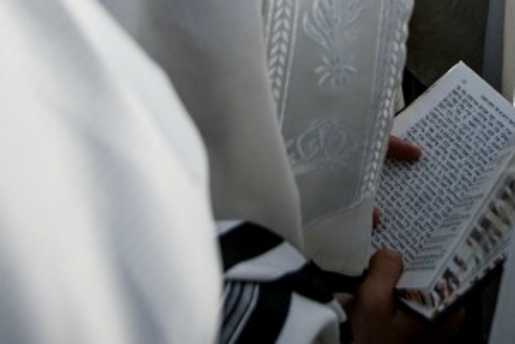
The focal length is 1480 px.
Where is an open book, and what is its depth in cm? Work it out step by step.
Pixel: (452, 190)
Edge pixels: (426, 315), (476, 74)
Span in the image = sqrt((476 - 426)^2 + (315 - 74)^2) = 246 px
Physical span ≈ 18.0 cm
Distance from the camera = focal length * physical span / span in the image = 1480 * 18.0 / 246 = 108.3 cm
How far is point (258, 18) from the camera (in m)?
0.862
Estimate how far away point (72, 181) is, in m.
0.650
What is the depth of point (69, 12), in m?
0.647
